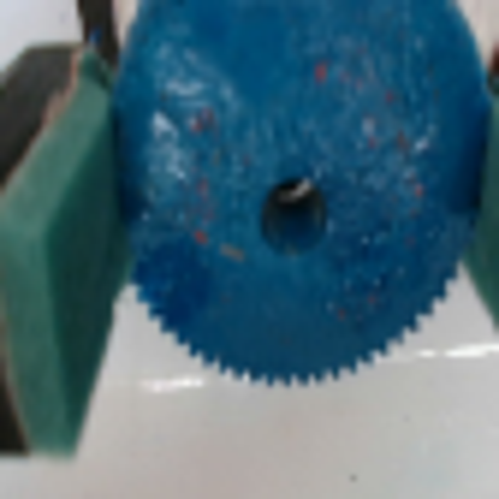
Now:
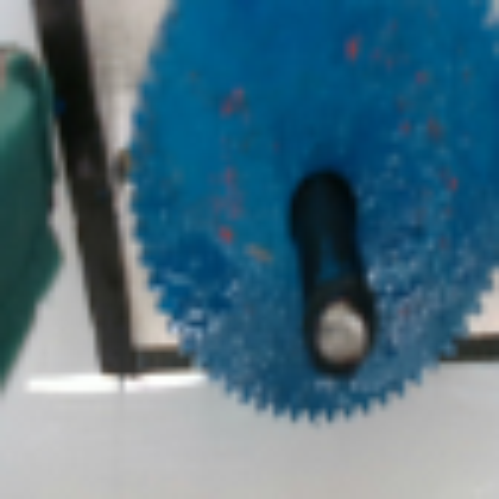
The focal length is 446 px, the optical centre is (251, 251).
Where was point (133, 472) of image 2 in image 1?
[151, 478]
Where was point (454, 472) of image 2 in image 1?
[474, 463]
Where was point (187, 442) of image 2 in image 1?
[207, 444]
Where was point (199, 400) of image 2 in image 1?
[219, 401]
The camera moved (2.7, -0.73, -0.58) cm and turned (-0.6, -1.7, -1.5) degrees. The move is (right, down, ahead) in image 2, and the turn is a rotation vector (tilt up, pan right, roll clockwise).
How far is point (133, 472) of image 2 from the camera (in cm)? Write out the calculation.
Same point in image 1: (151, 478)
Lens distortion: too large to triangulate
Depth ≈ 42.1 cm
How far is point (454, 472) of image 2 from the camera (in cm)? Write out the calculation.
Same point in image 1: (474, 463)
Lens distortion: too large to triangulate
Depth ≈ 41.2 cm
